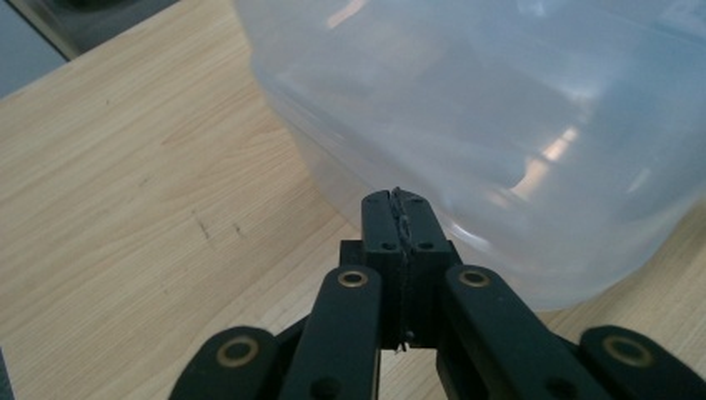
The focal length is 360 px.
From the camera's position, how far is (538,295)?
222 millimetres

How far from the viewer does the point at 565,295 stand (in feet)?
0.717

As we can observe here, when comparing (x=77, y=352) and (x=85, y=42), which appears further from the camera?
(x=85, y=42)

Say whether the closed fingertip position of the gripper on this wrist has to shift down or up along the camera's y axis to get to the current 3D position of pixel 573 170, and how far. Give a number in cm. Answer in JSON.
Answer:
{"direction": "up", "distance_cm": 2.7}

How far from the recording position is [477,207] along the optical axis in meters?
0.249

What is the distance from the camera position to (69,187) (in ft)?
0.991

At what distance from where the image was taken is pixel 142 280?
0.255 meters

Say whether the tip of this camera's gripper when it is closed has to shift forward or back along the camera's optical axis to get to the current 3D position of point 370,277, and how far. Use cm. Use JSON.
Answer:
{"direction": "back", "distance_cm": 3.9}

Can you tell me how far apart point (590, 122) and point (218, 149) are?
293mm

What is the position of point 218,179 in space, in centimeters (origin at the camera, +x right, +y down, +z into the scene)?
(-10.8, -1.6, 28.8)

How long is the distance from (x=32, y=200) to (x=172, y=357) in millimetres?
196

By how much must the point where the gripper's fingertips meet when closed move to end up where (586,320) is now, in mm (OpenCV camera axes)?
(127, 64, 96)

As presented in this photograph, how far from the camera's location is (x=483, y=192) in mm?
254

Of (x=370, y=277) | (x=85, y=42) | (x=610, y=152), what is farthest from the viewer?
(x=85, y=42)

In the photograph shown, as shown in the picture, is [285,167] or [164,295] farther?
[285,167]

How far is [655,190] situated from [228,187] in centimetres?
30.1

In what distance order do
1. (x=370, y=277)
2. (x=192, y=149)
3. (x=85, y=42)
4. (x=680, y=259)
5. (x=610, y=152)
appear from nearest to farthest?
1. (x=370, y=277)
2. (x=680, y=259)
3. (x=610, y=152)
4. (x=192, y=149)
5. (x=85, y=42)

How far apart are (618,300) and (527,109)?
15.1 cm

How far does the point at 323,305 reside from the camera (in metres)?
0.065

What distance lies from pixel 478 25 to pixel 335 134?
6.85 inches

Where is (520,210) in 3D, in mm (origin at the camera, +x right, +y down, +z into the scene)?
(112, 8, 242)

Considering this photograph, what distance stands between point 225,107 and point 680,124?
35.8 centimetres

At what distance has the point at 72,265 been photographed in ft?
0.875

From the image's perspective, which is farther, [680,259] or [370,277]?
[680,259]

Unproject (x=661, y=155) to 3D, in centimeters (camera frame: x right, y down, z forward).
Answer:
(21.3, -3.0, 24.8)

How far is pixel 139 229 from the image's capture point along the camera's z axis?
275 millimetres

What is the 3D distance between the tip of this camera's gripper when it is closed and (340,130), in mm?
194
